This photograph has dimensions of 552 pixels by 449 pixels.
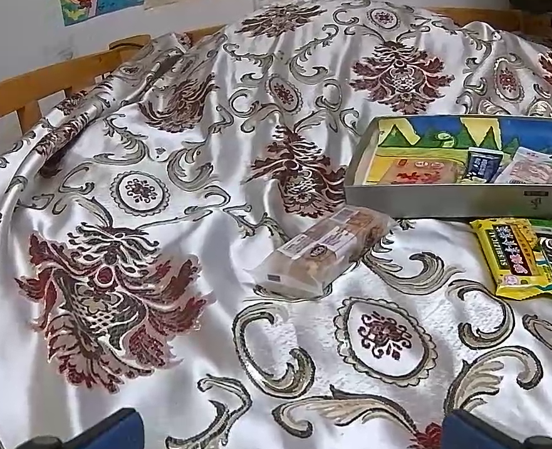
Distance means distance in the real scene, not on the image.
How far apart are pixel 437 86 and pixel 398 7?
0.29 m

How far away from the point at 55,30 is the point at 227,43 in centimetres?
71.8

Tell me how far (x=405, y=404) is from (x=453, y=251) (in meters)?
0.17

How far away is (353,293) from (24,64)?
4.434 feet

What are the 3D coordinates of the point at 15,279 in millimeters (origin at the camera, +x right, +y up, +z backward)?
(-189, -33, -298)

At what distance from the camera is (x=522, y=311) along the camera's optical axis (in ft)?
0.94

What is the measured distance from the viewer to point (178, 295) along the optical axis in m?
0.32

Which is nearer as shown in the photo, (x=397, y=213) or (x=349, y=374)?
(x=349, y=374)

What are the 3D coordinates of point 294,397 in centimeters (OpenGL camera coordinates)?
(1.0, -9.6, -24.5)

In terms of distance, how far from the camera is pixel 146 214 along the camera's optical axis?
44.5 cm

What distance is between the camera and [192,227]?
1.281 feet

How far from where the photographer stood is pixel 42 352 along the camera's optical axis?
0.24m

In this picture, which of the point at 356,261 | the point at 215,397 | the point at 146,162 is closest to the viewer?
the point at 215,397

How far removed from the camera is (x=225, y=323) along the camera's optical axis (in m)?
0.28

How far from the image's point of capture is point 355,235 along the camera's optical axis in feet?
1.20

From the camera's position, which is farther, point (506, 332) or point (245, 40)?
point (245, 40)

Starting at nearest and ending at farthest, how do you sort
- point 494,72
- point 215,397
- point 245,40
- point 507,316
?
point 215,397 → point 507,316 → point 494,72 → point 245,40

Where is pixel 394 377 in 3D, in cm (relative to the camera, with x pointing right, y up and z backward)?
(6.9, -8.8, -25.3)

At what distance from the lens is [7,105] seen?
2.099 feet

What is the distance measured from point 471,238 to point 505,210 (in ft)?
0.18

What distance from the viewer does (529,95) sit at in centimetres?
67.4

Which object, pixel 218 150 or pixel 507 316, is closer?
pixel 507 316

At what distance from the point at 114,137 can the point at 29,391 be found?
42.4cm
